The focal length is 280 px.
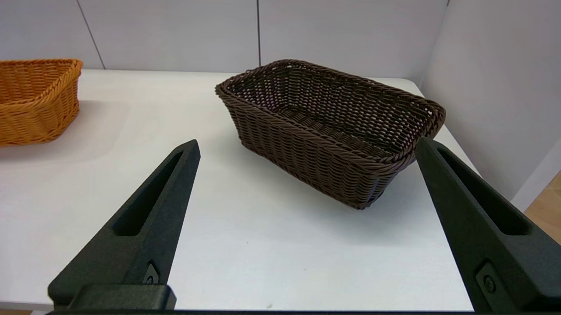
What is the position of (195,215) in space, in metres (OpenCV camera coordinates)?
(-0.103, 0.067, 0.340)

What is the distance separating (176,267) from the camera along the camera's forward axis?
286 mm

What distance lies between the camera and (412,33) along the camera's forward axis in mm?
595

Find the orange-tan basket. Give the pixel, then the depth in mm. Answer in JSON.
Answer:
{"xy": [35, 100], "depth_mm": 425}

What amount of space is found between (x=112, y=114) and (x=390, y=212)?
518 millimetres

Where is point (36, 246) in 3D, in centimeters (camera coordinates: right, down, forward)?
(-26.6, 9.5, 30.6)

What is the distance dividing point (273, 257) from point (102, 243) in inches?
9.45

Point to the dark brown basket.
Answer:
[329,131]

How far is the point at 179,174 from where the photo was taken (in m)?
0.100

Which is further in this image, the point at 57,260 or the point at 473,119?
the point at 473,119

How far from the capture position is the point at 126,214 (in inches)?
3.25

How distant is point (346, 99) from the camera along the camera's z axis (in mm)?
459

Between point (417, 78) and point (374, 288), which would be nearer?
point (374, 288)

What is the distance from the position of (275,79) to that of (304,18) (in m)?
0.195

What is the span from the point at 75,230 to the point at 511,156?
1.851ft

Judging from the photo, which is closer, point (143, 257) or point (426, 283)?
point (143, 257)

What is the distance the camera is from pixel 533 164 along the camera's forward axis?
0.355 meters

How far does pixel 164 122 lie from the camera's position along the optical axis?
1.686 ft

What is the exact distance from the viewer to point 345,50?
63.0 cm
